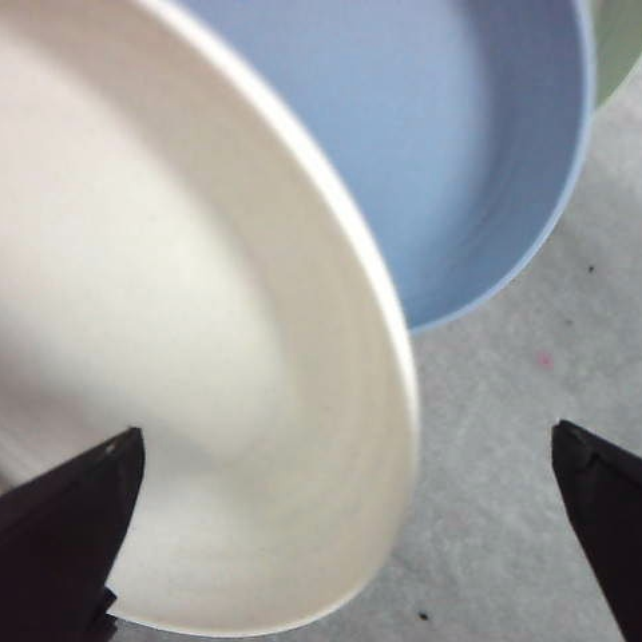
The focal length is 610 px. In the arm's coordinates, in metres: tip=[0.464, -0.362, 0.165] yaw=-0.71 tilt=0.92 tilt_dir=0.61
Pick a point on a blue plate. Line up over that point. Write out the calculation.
Blue plate: at (447, 149)
Spot straight below the gripper: (332, 461)
Error right in the image ≈ 0.046 m
Error up in the image ≈ 0.125 m
Image right, in the arm's axes = (cos(yaw), sin(yaw)) = (cos(-0.71), sin(-0.71)) = (0.758, -0.652)
Image up, in the arm's axes = (-sin(yaw), cos(yaw)) = (0.652, 0.758)
Move = error right × image right + error up × image up = 0.046 × (0.758, -0.652) + 0.125 × (0.652, 0.758) = (0.116, 0.065) m
Target = tip + move = (0.464, -0.362) + (0.116, 0.065) = (0.580, -0.297) m
Length of the move = √(0.116² + 0.065²) = 0.133 m
Lined up before moving (within 0.02 m)? 0.133 ≥ 0.02, so no
